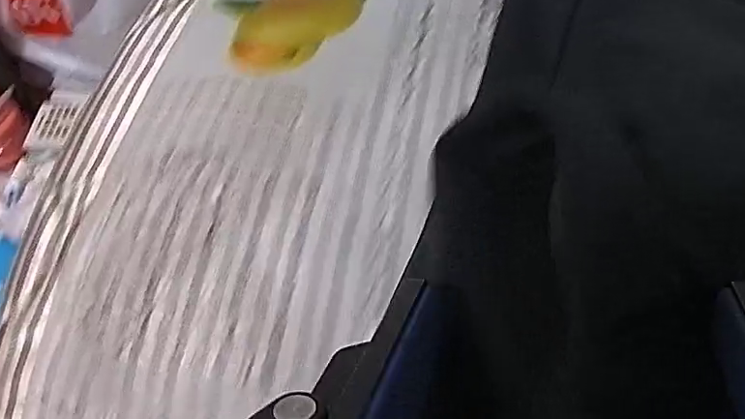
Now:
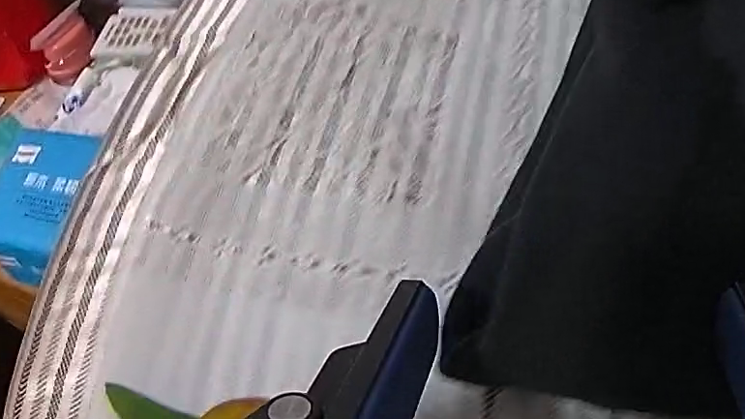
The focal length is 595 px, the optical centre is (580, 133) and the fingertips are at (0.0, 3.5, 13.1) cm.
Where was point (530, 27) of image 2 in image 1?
[397, 163]
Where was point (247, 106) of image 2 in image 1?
[117, 271]
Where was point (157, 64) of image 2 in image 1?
[46, 206]
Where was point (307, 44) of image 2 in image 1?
[171, 199]
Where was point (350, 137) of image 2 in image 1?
[211, 306]
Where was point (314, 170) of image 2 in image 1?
[179, 343]
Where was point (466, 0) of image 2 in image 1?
[331, 135]
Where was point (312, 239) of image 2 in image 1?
[179, 415]
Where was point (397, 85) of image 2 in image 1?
[256, 244]
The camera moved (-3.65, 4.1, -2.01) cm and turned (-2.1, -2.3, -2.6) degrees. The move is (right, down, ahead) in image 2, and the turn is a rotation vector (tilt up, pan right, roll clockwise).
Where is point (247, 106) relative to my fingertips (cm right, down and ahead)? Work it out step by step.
Match in image 1: (117, 271)
Lens distortion: too large to triangulate
Depth by eye ≈ 17.5 cm
Right of the camera ≈ -11.0 cm
Down from the camera ≈ -0.9 cm
Offset = (right, down, depth) - fingertips = (-11.0, -0.9, 17.5) - (0.0, 3.5, 13.1) = (-11.0, -4.4, 4.4) cm
Between the fingers? no
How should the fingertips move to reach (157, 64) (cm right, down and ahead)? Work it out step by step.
Match in image 1: (46, 206)
Lens distortion: too large to triangulate
Depth by eye ≈ 18.0 cm
Right of the camera ≈ -15.8 cm
Down from the camera ≈ -2.6 cm
Offset = (right, down, depth) - fingertips = (-15.8, -2.6, 18.0) - (0.0, 3.5, 13.1) = (-15.8, -6.1, 4.9) cm
Between the fingers? no
